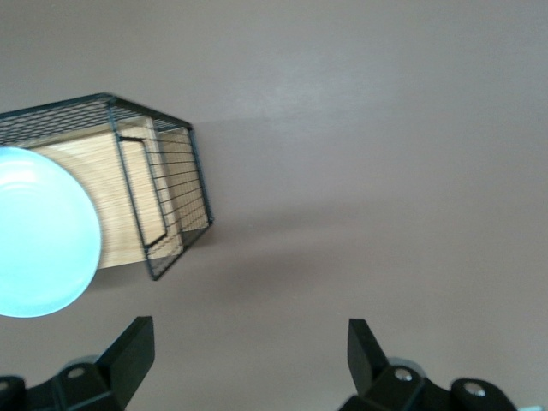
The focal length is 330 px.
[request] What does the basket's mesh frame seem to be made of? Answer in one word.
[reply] Metal
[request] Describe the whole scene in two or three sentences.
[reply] The view looks onto a smooth grey surface that is mostly empty on the right. On the left, a round, pale blue-green dish partly covers a dark wire basket with a light wood-grained panel, and both are cut off by the edge of the photo. Two black gripper fingers reach in from the bottom corners.
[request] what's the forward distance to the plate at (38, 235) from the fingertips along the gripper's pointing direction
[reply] Around 0.208 m.
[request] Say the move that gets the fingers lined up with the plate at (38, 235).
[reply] Left 0.253 m / up 0.003 m.
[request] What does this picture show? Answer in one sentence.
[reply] A light turquoise round dish and a black wire basket with a pale wooden-looking panel are on a plain grey surface, with two black gripper fingers at the bottom.
